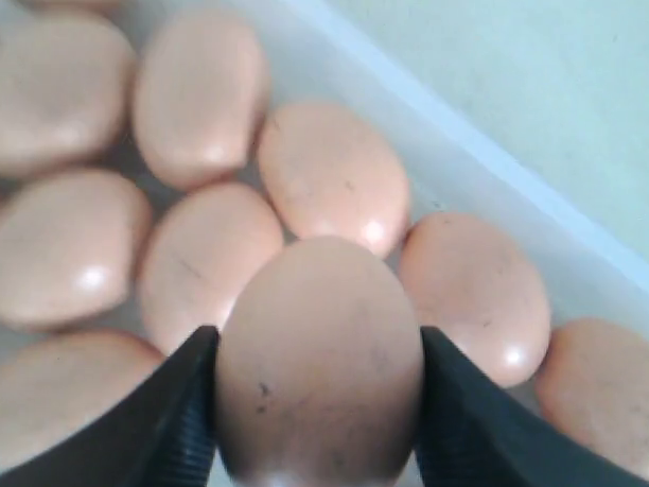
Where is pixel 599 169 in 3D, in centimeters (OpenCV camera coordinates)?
(10.6, -2.9, 20.2)

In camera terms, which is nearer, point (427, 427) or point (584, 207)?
point (427, 427)

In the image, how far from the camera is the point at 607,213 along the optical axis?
0.662ft

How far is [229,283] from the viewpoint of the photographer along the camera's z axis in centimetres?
15.7

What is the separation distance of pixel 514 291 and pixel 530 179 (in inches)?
2.49

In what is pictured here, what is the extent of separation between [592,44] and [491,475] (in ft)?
0.623

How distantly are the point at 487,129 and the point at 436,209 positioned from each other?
0.121 feet

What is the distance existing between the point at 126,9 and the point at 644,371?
202 mm

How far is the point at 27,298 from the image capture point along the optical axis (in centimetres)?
15.7

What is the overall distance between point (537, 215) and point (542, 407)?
0.071 meters

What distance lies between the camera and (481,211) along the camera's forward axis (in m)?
0.201

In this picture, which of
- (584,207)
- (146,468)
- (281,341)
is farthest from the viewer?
(584,207)

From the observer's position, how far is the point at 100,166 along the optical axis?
0.169 metres

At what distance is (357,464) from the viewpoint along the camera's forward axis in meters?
0.087

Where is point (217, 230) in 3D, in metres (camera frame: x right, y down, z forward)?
(-0.033, -0.004, 0.159)

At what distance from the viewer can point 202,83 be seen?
0.514ft

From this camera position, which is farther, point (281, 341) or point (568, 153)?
point (568, 153)

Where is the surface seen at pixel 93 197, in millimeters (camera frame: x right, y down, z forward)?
(-69, -14, 157)

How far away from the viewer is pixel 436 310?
0.159 m

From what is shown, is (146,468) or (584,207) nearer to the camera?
(146,468)

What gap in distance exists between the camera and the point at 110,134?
16.2 cm

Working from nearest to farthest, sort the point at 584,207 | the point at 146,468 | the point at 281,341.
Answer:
1. the point at 146,468
2. the point at 281,341
3. the point at 584,207

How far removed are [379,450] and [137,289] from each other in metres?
0.104
